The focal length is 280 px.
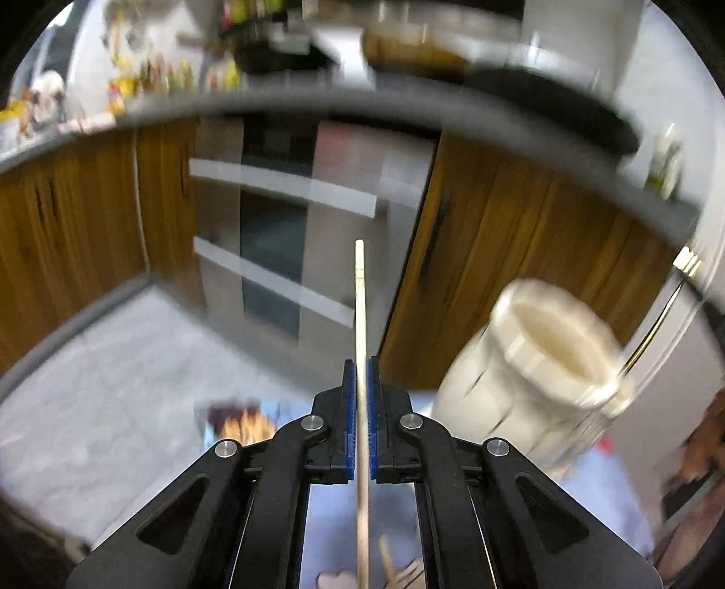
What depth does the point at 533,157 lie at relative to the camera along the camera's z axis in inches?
11.43

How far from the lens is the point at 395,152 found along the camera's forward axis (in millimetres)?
376

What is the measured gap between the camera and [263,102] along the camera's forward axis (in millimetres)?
389

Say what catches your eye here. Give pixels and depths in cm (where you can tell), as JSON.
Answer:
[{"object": "cream ribbed utensil holder", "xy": [535, 363], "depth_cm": 9.7}, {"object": "steel oven", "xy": [281, 236], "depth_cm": 54.6}, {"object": "blue cartoon cloth", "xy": [335, 521], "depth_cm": 14.6}, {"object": "pale wooden chopstick", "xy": [360, 308]}]

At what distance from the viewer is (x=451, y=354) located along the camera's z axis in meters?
0.50

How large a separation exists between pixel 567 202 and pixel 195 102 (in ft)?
2.50

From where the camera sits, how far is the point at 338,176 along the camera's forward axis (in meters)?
0.43

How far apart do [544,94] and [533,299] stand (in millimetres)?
278

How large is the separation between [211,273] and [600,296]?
3.010 feet

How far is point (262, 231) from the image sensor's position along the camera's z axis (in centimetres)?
56.4

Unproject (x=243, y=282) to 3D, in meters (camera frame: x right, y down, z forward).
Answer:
(-0.309, -0.043, 0.677)

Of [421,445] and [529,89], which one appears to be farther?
[529,89]

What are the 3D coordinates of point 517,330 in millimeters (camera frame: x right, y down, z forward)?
(69, 14, 111)

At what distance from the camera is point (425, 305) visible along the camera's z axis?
1.570 ft

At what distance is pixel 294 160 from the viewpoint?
1.480 feet

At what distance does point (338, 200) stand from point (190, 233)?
0.53m

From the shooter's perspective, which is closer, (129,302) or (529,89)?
(529,89)

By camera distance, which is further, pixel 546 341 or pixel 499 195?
pixel 499 195
